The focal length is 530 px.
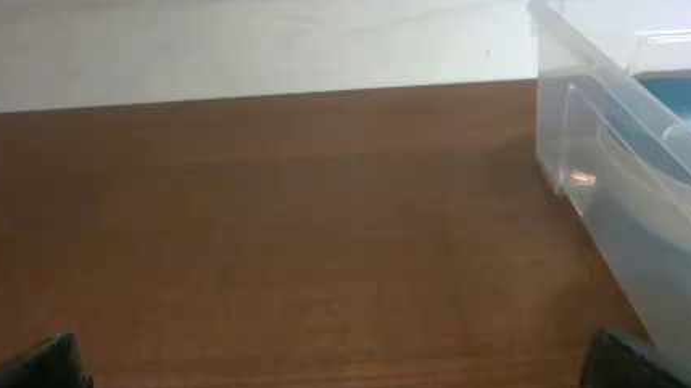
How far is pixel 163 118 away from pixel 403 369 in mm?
425

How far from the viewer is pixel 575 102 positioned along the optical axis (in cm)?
34.7

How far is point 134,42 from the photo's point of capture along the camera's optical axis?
23.31 inches

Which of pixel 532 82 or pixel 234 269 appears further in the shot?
pixel 532 82

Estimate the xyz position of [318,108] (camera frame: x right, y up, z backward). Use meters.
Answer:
(-0.031, 0.096, -0.583)

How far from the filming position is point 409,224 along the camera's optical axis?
0.400 meters

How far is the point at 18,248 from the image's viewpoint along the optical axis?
0.410 metres

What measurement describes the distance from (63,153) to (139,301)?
267 mm

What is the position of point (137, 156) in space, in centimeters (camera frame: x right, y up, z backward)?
(-20.8, 3.7, -52.0)

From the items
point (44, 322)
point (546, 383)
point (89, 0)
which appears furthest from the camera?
point (89, 0)

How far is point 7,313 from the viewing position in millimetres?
352

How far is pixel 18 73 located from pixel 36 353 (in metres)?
0.653

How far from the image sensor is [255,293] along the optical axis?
0.351 meters

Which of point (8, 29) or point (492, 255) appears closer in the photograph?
point (492, 255)

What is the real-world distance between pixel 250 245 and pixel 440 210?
5.87 inches

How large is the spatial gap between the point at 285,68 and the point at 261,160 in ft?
0.523

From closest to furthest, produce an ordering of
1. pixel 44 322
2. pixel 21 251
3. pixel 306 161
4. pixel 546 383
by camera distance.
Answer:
pixel 546 383 < pixel 44 322 < pixel 21 251 < pixel 306 161

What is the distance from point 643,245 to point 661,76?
228 mm

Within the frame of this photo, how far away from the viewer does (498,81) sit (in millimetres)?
611

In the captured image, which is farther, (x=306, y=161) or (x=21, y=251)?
(x=306, y=161)

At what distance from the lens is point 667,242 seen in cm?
26.0

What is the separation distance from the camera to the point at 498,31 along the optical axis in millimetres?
585

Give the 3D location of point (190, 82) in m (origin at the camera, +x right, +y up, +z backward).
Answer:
(-0.185, 0.133, -0.619)
